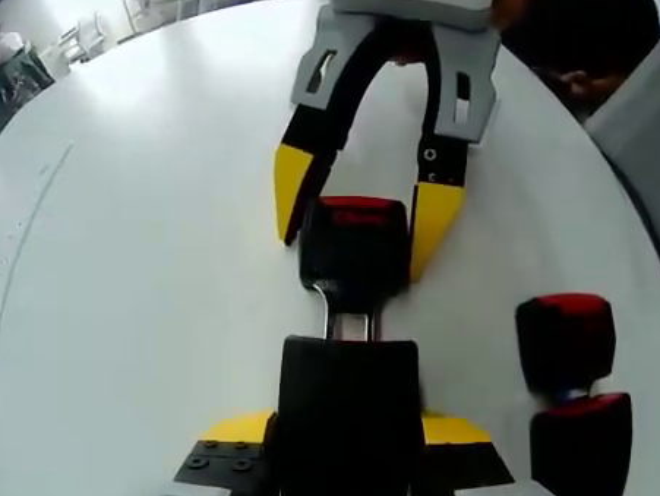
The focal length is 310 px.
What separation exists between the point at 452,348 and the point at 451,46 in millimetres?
145

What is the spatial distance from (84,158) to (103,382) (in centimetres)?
23.8

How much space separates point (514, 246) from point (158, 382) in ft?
0.69

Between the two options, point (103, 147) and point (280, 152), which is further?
point (103, 147)

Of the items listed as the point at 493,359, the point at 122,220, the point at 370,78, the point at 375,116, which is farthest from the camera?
the point at 375,116

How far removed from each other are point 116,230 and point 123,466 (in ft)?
0.51

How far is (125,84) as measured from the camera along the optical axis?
1.062 ft

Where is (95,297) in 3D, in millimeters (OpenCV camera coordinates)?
(-152, 29, 157)

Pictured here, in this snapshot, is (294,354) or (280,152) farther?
(280,152)

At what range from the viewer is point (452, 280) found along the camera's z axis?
15.1cm

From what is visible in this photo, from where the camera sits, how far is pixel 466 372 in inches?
5.00

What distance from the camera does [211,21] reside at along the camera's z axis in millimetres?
432

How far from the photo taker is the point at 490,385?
12.2 cm

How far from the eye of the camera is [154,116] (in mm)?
256

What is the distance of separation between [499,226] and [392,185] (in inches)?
2.78

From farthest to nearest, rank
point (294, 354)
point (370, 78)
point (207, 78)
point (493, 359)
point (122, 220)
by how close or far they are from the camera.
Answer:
point (207, 78) → point (122, 220) → point (370, 78) → point (493, 359) → point (294, 354)

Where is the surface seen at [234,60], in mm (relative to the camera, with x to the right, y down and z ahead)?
(-112, -219, 302)

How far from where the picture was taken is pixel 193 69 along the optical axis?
0.998ft

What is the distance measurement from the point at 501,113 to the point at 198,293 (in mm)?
276

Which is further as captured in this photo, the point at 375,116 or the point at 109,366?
the point at 375,116

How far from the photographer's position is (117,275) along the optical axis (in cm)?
16.4

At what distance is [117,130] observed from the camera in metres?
0.25

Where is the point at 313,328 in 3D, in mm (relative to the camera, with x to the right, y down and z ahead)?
(-8, 38, 143)
